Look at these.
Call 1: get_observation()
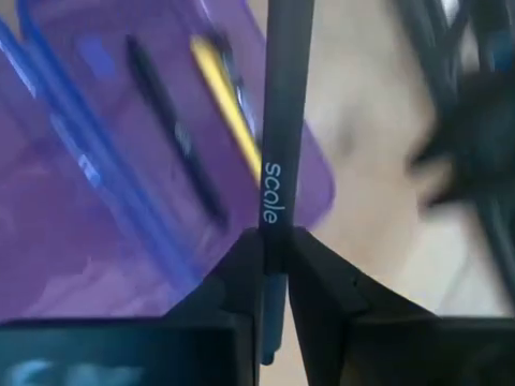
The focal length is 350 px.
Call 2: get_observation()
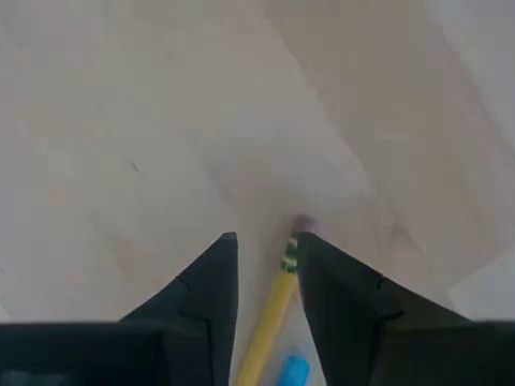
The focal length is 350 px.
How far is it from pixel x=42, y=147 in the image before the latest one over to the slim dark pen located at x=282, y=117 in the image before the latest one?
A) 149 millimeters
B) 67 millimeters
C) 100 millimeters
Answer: A
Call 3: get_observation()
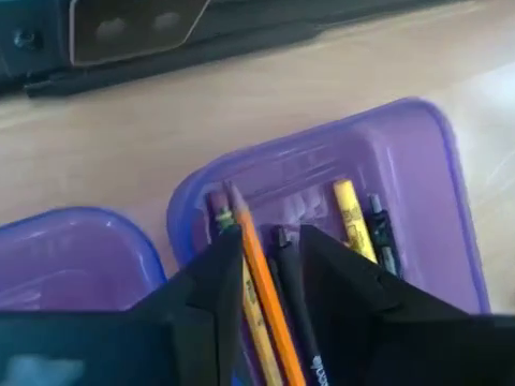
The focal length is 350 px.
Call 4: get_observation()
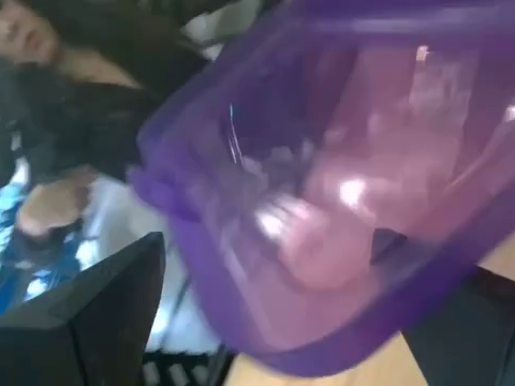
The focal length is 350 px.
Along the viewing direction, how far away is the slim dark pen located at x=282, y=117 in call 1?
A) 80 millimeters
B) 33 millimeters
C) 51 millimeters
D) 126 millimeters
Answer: A
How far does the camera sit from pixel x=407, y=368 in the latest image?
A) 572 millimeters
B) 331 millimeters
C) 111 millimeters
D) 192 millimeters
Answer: D
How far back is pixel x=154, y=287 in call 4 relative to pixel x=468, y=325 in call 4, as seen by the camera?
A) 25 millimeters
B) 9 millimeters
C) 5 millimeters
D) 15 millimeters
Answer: A
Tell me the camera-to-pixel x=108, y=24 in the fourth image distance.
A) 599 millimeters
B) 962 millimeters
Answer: A
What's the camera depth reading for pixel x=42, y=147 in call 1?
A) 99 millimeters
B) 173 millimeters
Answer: B
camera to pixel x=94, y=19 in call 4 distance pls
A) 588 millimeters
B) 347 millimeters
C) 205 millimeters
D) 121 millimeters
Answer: A
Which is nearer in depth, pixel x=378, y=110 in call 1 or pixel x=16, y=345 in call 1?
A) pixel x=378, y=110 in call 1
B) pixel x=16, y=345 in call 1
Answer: B
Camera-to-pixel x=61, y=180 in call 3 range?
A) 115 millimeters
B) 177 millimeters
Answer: A
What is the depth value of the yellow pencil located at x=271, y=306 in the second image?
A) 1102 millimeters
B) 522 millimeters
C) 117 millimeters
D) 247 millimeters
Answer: C
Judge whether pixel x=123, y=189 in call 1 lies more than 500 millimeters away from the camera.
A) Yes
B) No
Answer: B
